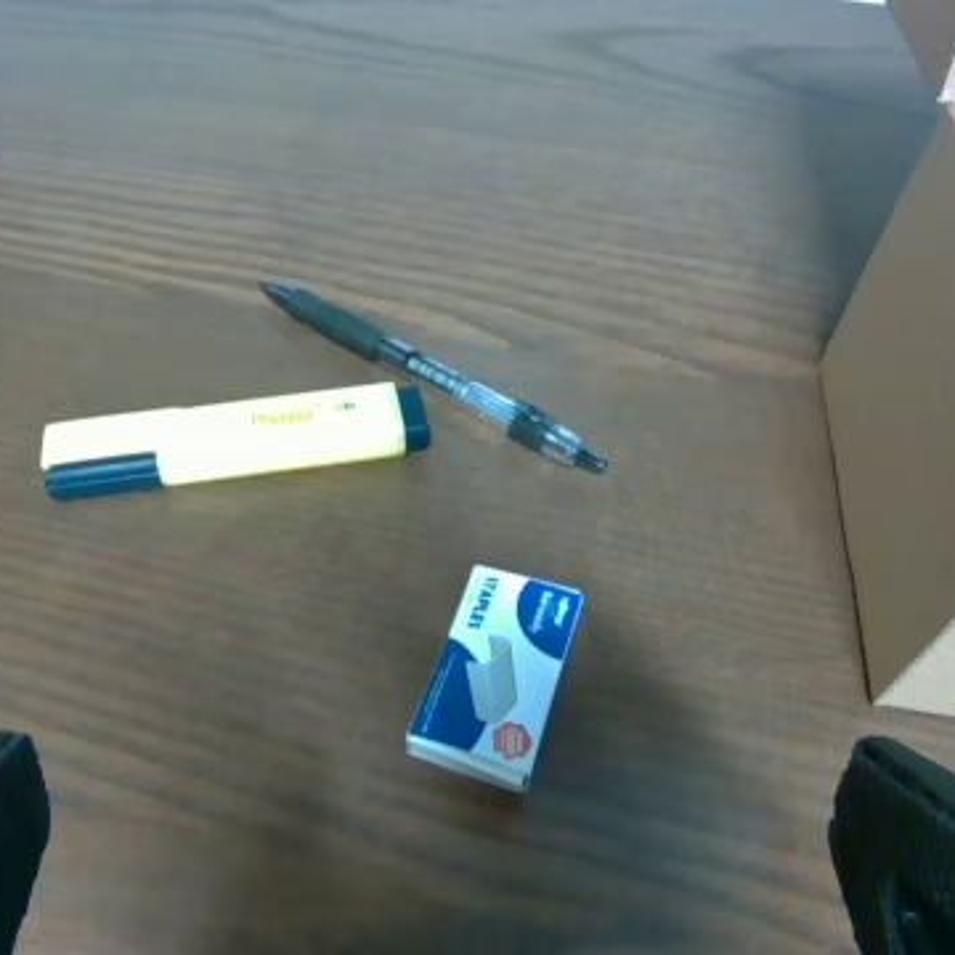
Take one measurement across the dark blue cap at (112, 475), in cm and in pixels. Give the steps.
Physical span ≈ 3.3 cm
Edge pixels: (45, 484), (159, 470)
Apparent span = √((159 - 45)² + (484 - 470)²) = 115 px
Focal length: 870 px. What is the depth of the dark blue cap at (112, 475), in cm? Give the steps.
Distance from the camera = focal length · physical span / apparent span = 870 · 3.3 / 115 = 25.0 cm
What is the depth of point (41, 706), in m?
0.222
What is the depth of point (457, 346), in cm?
30.9
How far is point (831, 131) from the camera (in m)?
0.410
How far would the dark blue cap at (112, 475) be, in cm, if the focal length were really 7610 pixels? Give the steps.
Distance from the camera = focal length · physical span / apparent span = 7610 · 3.3 / 115 = 218.4 cm
